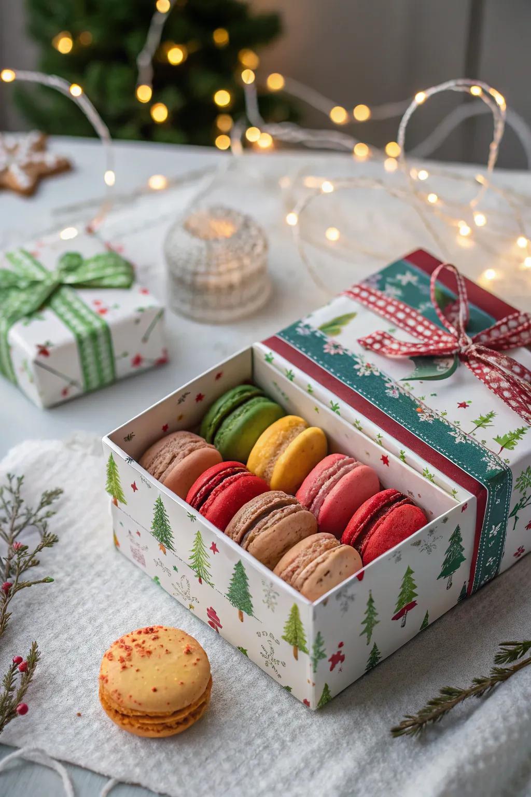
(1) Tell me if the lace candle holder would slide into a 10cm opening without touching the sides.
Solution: Yes
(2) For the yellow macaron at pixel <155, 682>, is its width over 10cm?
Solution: No
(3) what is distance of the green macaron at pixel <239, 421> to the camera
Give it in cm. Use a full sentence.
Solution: The range from the camera to the green macaron at pixel <239, 421> is 67.6cm.
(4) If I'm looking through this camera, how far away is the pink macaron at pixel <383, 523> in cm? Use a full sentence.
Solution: The camera sees the pink macaron at pixel <383, 523> at a depth of 62.5cm.
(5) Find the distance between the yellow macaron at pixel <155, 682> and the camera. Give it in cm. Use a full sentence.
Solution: Looking through the camera, the yellow macaron at pixel <155, 682> is about 59.9cm away.
